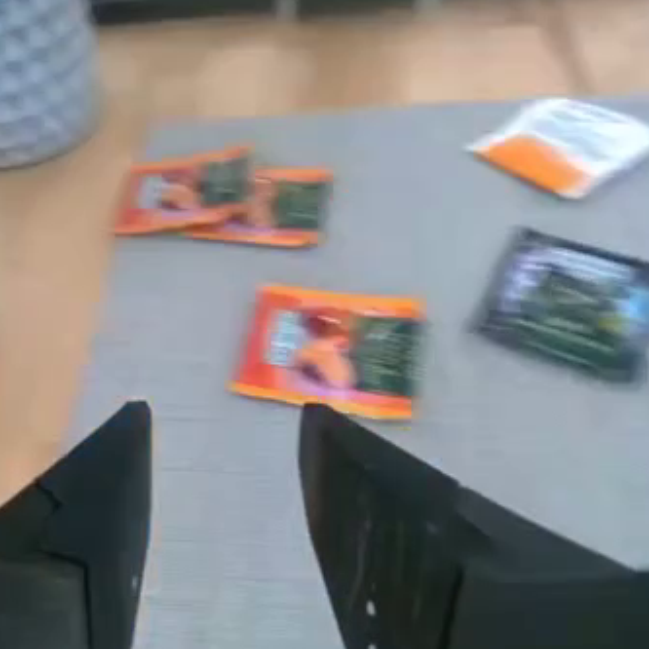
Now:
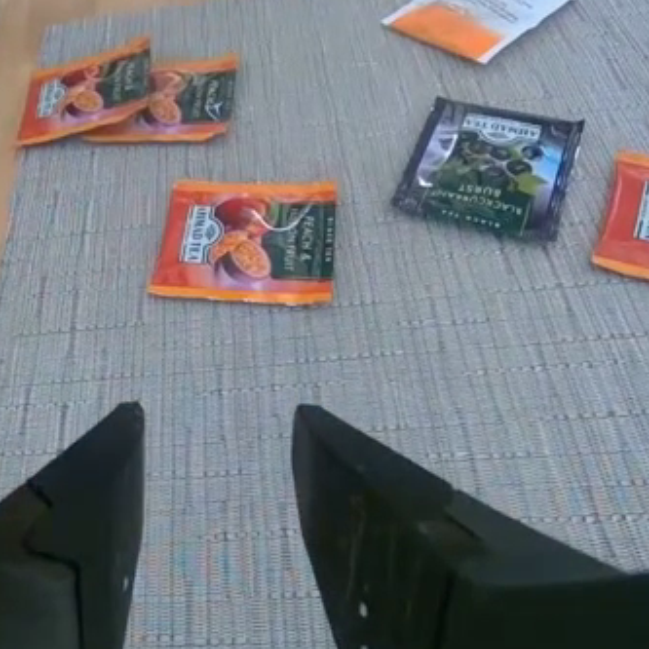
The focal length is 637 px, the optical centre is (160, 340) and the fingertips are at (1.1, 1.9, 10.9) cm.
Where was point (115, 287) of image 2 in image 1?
[201, 380]
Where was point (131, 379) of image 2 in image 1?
[211, 472]
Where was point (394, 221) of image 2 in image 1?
[477, 346]
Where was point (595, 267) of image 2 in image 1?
out of view
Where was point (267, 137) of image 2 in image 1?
[355, 250]
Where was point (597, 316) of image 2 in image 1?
out of view
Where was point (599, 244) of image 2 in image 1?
out of view
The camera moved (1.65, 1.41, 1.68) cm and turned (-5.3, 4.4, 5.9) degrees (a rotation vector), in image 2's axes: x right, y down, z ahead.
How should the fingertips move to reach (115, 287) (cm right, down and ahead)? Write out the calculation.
Same point in image 1: (201, 380)
Lens distortion: small
Corrected for the turn = (201, 380) rotated by (5.3, -4.4, -5.9) degrees = (153, 319)
Parallax in x = 153 - 115 = 38 px
Pixels from centre = 153 - 160 = -7 px
Depth = (focal length × move right - pixels from centre × move ahead) / parallax = (637 × 1.65 - (-7) × 1.68) / 38 = (1051.05 - (-11.76)) / 38 = 1062.81 / 38 = 28.0 cm
Right of the camera = (x - centre x) × depth / focal length = (115 - 160) × 28.0 / 637 = -2.0 cm
Down from the camera = (y - centre y) × depth / focal length = (287 - 340) × 28.0 / 637 = -2.3 cm
From the fingertips = (right, down, depth) - fingertips = (-2.0, -2.3, 28.0) - (1.1, 1.9, 10.9) = (-3.1, -4.2, 17.1) cm
Between the fingers? no
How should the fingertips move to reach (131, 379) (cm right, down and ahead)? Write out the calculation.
Same point in image 1: (211, 472)
Lens distortion: small
Corrected for the turn = (211, 472) rotated by (5.3, -4.4, -5.9) degrees = (172, 408)
Parallax in x = 172 - 131 = 41 px
Pixels from centre = 172 - 160 = 12 px
Depth = (focal length × move right - pixels from centre × move ahead) / parallax = (637 × 1.65 - 12 × 1.68) / 41 = (1051.05 - 20.16) / 41 = 1030.89 / 41 = 25.1 cm
Right of the camera = (x - centre x) × depth / focal length = (131 - 160) × 25.1 / 637 = -1.1 cm
Down from the camera = (y - centre y) × depth / focal length = (379 - 340) × 25.1 / 637 = 1.5 cm
From the fingertips = (right, down, depth) - fingertips = (-1.1, 1.5, 25.1) - (1.1, 1.9, 10.9) = (-2.2, -0.4, 14.2) cm
Between the fingers? no
